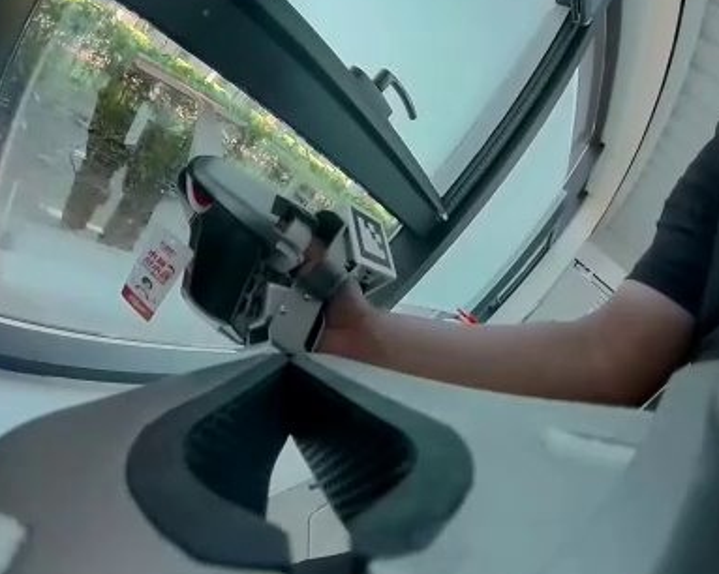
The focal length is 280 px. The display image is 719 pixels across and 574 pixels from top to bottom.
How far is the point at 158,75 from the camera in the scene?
0.234 metres

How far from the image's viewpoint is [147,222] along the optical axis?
1.265ft

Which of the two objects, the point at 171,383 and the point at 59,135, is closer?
the point at 171,383

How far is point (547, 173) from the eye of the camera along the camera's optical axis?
1444 mm

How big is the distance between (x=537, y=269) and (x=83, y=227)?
335.5cm

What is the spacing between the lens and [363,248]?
0.251 meters

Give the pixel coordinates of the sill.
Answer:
(57, 406)

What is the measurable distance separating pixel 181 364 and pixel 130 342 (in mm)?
134

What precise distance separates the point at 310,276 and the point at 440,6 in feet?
1.807

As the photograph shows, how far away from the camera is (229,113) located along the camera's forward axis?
0.338 metres

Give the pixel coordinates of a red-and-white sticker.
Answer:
(154, 278)

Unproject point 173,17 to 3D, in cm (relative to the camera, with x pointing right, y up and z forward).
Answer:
(-16.3, 24.8, 14.7)

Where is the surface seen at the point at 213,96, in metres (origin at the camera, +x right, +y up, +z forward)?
(-0.200, 0.267, 0.303)

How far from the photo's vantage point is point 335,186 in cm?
58.8

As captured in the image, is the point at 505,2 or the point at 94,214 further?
the point at 505,2

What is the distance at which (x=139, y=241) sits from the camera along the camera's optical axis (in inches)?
15.81

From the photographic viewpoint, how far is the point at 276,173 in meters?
0.476

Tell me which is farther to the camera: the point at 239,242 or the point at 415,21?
the point at 415,21

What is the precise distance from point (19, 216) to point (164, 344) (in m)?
0.450
